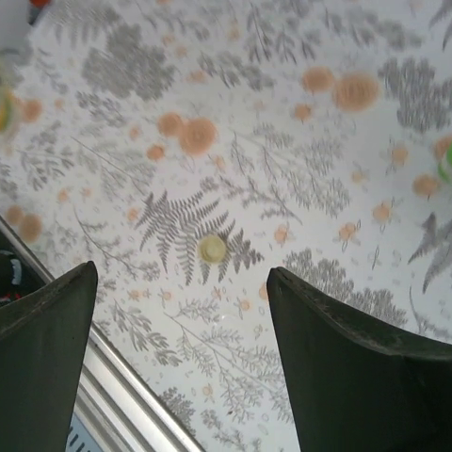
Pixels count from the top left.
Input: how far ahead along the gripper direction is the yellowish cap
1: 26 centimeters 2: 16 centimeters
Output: 2: 16 centimeters
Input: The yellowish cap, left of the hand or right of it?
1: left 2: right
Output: 2: right
